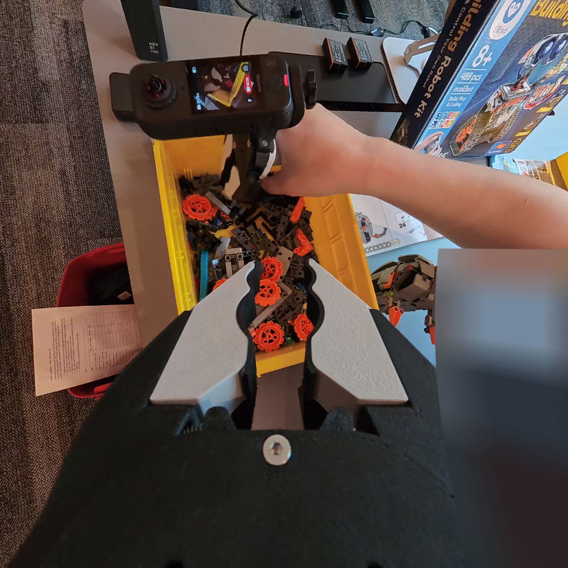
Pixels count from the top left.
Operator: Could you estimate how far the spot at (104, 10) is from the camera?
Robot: 35.3 centimeters
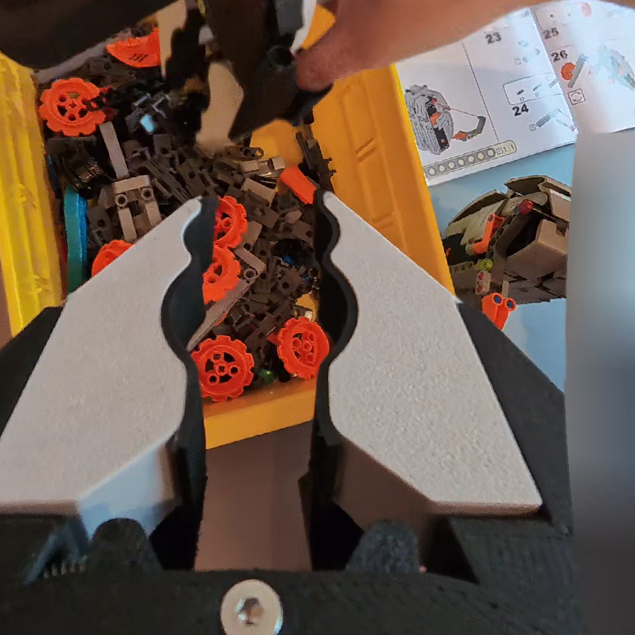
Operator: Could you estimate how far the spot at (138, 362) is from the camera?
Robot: 8.2 centimeters
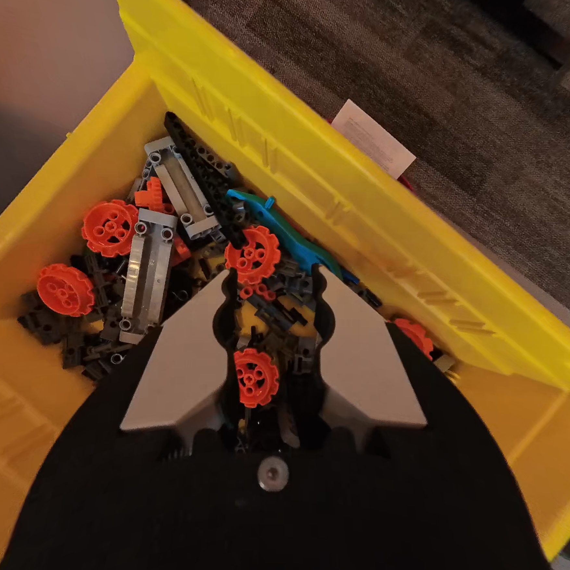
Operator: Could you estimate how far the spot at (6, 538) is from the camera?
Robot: 10.0 centimeters
